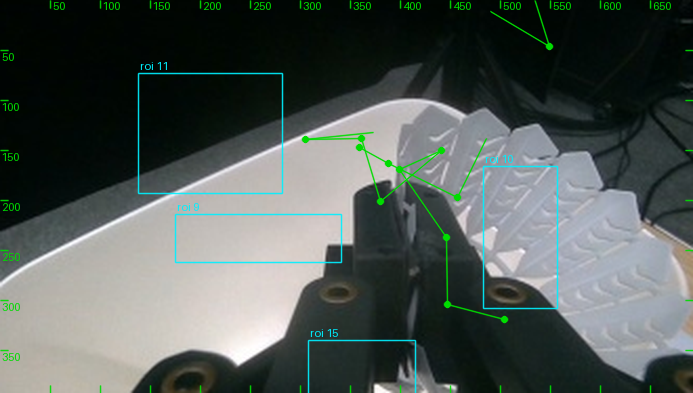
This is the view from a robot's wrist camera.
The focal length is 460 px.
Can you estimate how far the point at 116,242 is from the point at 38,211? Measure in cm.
113.3 cm
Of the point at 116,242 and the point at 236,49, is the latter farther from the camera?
Yes
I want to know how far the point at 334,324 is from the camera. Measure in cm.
6.5 cm
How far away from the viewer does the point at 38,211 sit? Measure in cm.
113.8 cm
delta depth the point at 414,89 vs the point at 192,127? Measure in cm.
19.2 cm
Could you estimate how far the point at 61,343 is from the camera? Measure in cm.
22.3 cm
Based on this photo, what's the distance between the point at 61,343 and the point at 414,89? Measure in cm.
130.2 cm
